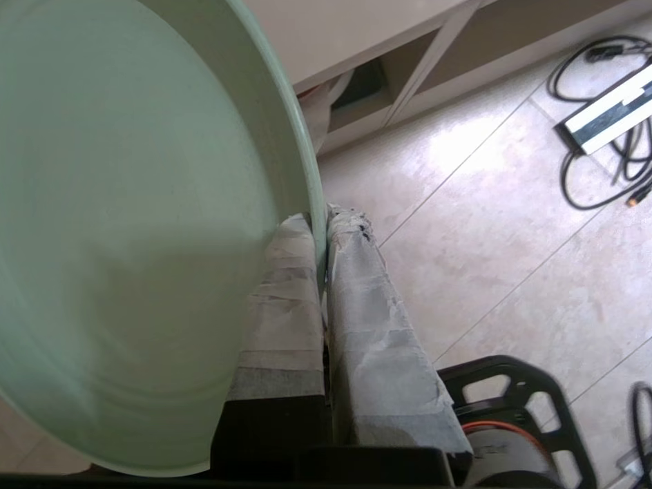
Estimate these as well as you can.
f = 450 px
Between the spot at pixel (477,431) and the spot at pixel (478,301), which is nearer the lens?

the spot at pixel (477,431)

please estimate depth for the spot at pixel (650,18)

about 110.6 cm

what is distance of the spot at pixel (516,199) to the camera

about 119.3 cm

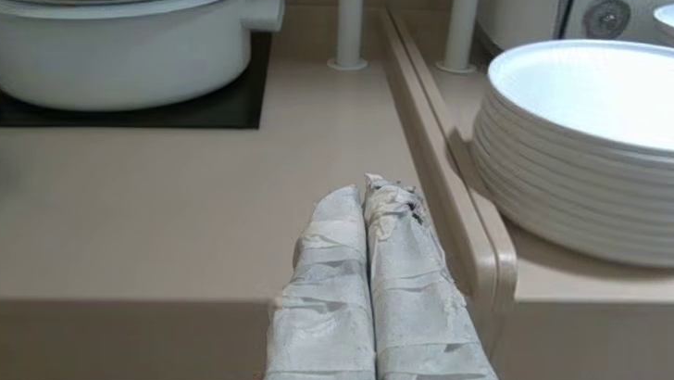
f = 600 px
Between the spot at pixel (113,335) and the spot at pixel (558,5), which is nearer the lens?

the spot at pixel (113,335)

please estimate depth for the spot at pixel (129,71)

about 60.6 cm

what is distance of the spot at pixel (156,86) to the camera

about 62.5 cm

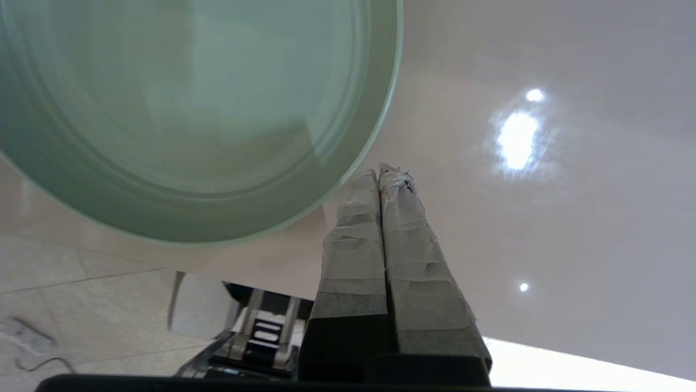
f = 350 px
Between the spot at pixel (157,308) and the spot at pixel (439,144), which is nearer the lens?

the spot at pixel (439,144)

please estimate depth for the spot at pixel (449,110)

about 17.3 cm

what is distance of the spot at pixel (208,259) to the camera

about 19.5 cm

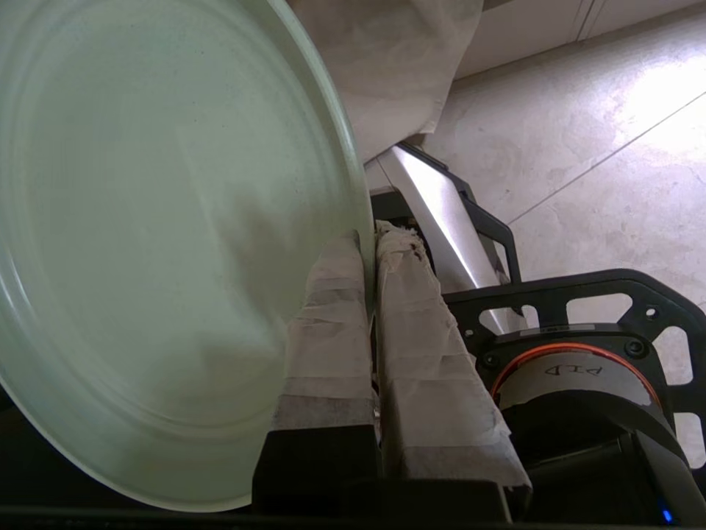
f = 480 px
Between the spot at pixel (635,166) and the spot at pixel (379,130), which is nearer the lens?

the spot at pixel (379,130)

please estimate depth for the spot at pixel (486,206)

about 103.1 cm

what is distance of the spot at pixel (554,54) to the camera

about 92.6 cm

